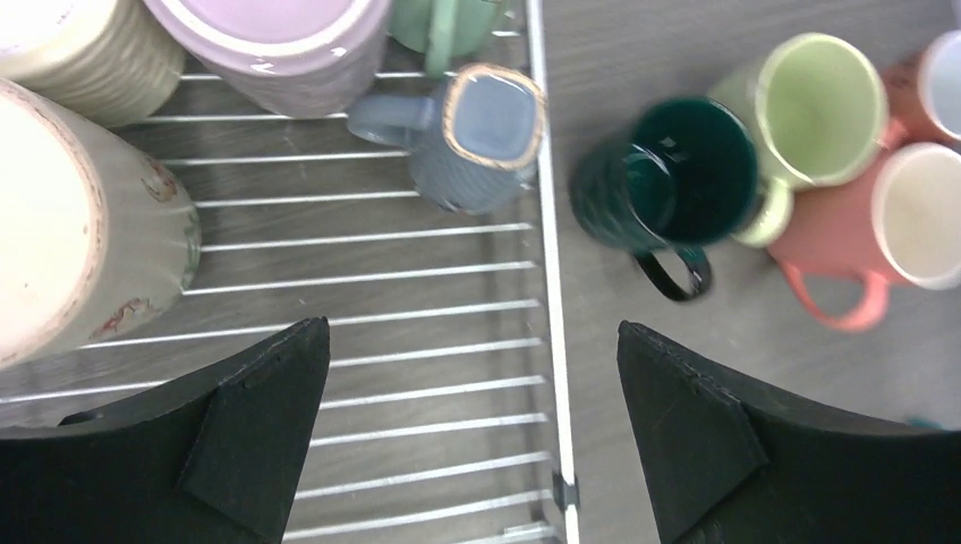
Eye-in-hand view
> Excluding the object nearer the left edge of the view, which one remains, the pale green cup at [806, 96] or the dark grey mug at [468, 129]?
the pale green cup
> If I'm looking into the lens and want the dark grey mug at [468, 129] moved next to the dark teal mug at [665, 180], do I move it to my right or left?
left
> Going to the pale green cup and then back again, does the gripper move rightward first, in the camera's view?
yes
> If the goal is to get the dark teal mug at [665, 180] nearer the photo's vertical midline, should I tap its right or left side?
right
> Dragging both straight at the camera, does the dark teal mug at [665, 180] reach it before the dark grey mug at [468, 129]?
no
> To focus on the pale green cup instead of the dark grey mug at [468, 129], should a photographer set the lens nearer or farther?
farther
